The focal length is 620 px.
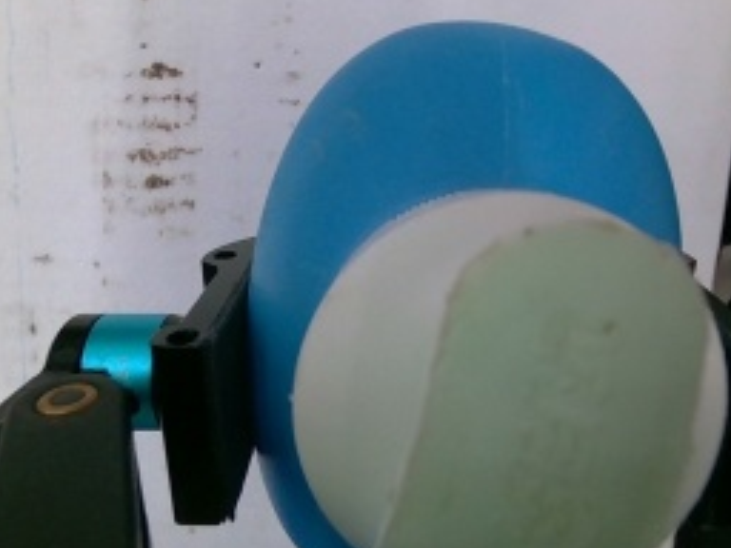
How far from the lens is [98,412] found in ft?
0.228

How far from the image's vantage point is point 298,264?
0.273 ft

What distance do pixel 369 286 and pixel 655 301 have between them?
2.9 centimetres

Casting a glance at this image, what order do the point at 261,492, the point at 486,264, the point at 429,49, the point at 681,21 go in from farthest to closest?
the point at 261,492, the point at 681,21, the point at 429,49, the point at 486,264

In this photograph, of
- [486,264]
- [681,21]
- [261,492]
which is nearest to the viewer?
[486,264]

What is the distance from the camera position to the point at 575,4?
247mm

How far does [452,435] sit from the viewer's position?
0.062m

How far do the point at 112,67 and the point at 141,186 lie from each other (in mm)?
50

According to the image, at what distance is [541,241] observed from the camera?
60 millimetres

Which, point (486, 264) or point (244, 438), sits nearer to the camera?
point (486, 264)

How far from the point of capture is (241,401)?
0.291ft

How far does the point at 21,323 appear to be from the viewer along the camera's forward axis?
27.6cm

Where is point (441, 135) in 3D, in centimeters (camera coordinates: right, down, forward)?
(1.0, -1.8, 7.9)

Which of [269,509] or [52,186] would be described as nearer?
[52,186]

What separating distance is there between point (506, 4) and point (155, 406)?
22.5 cm

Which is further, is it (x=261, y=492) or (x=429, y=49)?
(x=261, y=492)

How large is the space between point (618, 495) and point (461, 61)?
0.190 ft

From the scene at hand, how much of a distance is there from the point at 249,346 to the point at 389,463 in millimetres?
34

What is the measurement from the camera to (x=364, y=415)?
0.213 ft

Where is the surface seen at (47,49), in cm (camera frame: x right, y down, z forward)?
(-13.0, -9.2, 25.6)

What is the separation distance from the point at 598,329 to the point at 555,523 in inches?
0.83

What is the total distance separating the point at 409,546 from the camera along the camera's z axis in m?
0.065

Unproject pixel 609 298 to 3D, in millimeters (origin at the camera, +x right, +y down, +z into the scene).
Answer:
(24, 2, 60)
